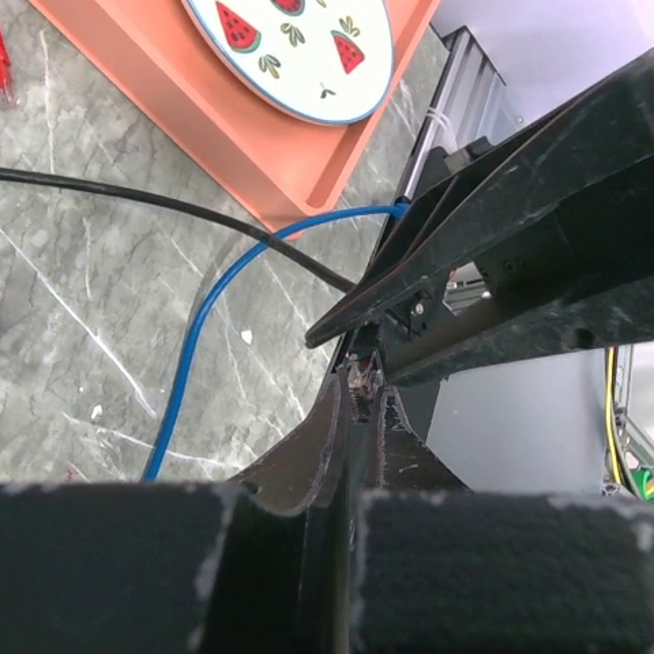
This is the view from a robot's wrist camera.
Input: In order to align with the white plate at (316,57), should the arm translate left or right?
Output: Left.
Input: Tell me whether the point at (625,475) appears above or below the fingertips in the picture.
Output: Below.
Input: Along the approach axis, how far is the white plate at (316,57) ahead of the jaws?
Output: 34.3 centimetres.
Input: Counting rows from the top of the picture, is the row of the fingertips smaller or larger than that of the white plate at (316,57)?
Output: Larger.
